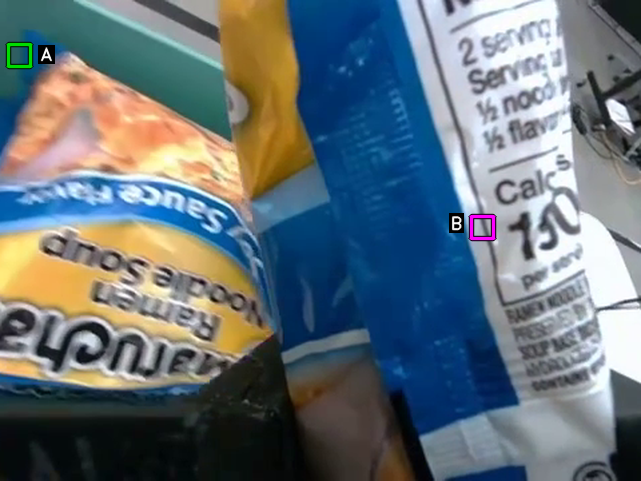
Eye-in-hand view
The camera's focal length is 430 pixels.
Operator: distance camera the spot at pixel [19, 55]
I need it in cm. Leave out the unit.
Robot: 15.9
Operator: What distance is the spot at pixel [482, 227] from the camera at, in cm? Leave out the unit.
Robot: 4.9
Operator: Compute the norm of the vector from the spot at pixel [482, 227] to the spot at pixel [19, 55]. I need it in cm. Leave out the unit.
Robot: 17.8
